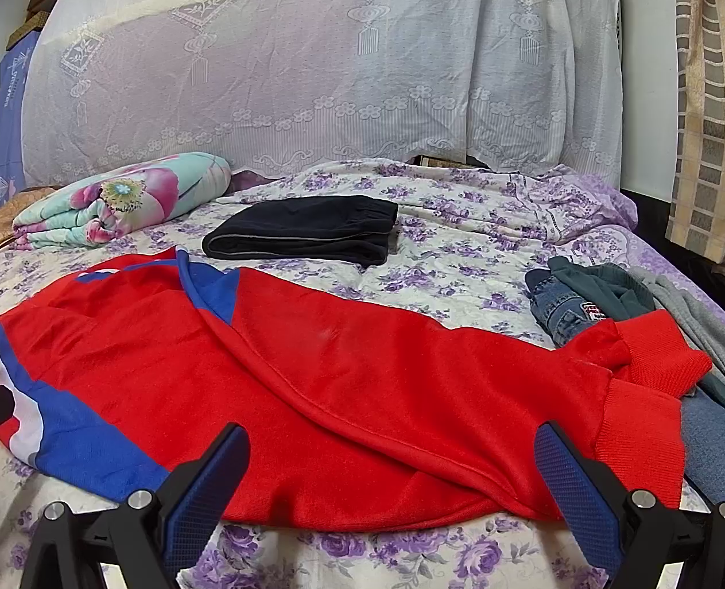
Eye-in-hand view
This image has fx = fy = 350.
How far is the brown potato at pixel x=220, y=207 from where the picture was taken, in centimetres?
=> Not in frame.
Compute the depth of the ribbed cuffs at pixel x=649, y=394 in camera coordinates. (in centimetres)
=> Approximately 13.7 centimeters.
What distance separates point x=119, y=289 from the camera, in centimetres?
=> Approximately 30.8 centimeters.
